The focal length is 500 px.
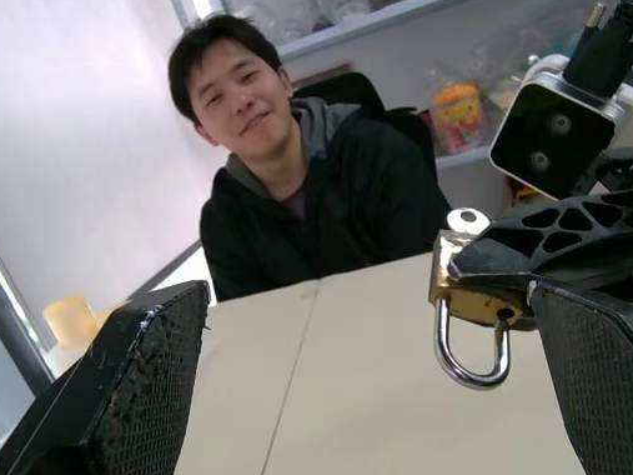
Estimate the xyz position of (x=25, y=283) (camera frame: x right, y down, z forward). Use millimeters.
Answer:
(-589, 93, 995)

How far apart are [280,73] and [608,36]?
76.1cm

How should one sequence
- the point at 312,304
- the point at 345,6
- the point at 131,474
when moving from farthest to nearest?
the point at 345,6 > the point at 312,304 > the point at 131,474

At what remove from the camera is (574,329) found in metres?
0.084

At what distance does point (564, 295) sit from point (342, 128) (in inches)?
33.18

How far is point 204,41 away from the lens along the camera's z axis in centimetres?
84.0

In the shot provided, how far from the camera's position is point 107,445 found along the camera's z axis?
0.196 ft

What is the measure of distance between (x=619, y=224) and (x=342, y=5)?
1.535m

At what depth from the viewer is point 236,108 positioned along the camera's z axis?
834mm

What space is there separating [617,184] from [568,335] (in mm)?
86

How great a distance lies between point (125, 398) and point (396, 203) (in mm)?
829

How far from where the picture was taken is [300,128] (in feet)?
3.002

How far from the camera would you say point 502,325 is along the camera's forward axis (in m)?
0.125

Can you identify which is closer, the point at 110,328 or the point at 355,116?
the point at 110,328

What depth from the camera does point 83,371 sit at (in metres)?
0.064

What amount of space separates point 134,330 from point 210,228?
0.891 metres

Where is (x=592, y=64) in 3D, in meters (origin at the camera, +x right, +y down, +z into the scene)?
(0.097, -0.061, 0.174)

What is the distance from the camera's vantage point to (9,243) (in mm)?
979

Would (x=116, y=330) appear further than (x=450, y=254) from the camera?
No

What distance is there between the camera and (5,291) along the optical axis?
0.923 meters

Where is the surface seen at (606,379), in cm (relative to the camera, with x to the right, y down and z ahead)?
(4.5, 2.2, 7.4)

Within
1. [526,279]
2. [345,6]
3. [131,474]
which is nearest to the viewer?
[131,474]

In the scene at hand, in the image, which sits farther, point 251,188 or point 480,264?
point 251,188
